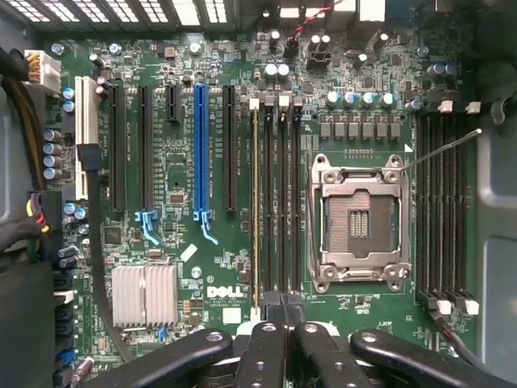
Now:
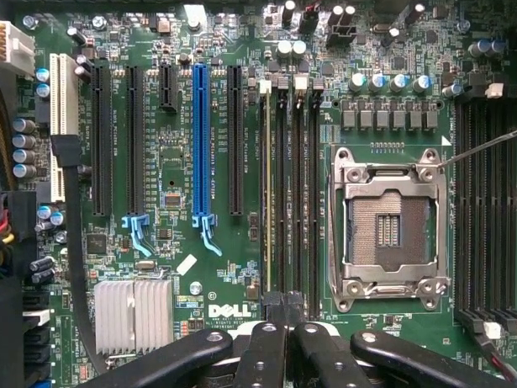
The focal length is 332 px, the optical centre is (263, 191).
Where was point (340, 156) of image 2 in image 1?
[318, 161]
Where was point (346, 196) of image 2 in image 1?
[323, 195]
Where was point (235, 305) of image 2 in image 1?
[230, 287]
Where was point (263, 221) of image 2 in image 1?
[252, 216]
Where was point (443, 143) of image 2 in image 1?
[406, 150]
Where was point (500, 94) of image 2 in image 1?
[450, 110]
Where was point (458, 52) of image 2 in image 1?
[418, 73]
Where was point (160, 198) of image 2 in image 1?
[167, 196]
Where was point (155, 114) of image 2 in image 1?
[162, 126]
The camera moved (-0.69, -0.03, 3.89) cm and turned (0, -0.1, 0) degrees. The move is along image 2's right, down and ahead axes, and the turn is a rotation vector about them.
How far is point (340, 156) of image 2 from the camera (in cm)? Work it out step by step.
Match in image 1: (318, 161)
Lens distortion: small
Corrected for the turn = (318, 161) rotated by (0, 0.1, 0) degrees = (319, 161)
Disparity in x = 319 − 340 = -21 px
Pixels from centre = 319 − 263 = 56 px
Depth = (focal length × move right − pixels from centre × move ahead) / disparity = (332 × (-0.69) − 56 × 3.89) / (-21) = (-229.08 − 217.84) / (-21) = -446.92 / (-21) = 21.3 cm
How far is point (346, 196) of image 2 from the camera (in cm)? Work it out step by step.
Match in image 1: (323, 195)
Lens distortion: small
Corrected for the turn = (323, 195) rotated by (0, 0.1, 0) degrees = (324, 195)
Disparity in x = 324 − 346 = -22 px
Pixels from centre = 324 − 263 = 61 px
Depth = (focal length × move right − pixels from centre × move ahead) / disparity = (332 × (-0.69) − 61 × 3.89) / (-22) = (-229.08 − 237.29) / (-22) = -466.37 / (-22) = 21.2 cm
